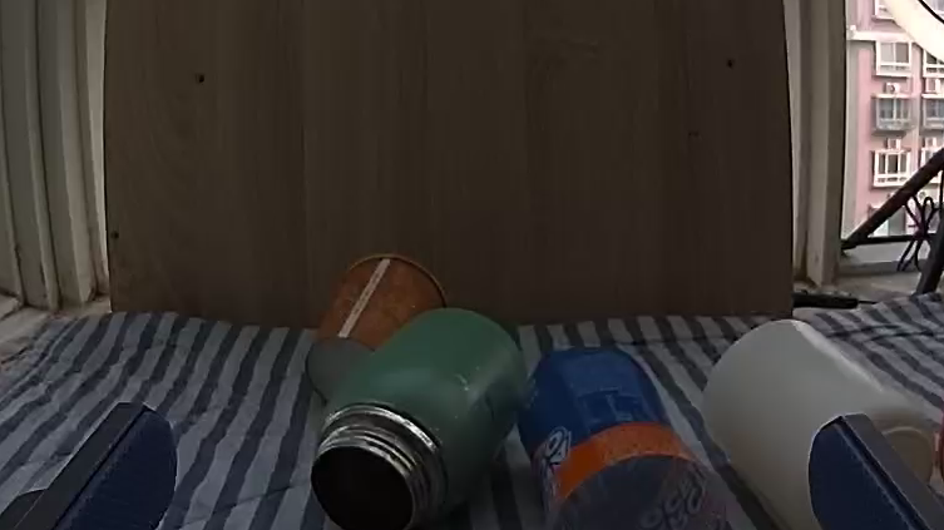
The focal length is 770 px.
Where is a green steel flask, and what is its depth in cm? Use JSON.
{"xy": [416, 422], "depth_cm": 29.4}
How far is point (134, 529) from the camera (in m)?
0.089
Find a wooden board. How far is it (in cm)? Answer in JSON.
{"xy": [487, 49], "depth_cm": 56.4}
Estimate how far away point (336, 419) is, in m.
0.298
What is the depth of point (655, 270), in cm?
57.1
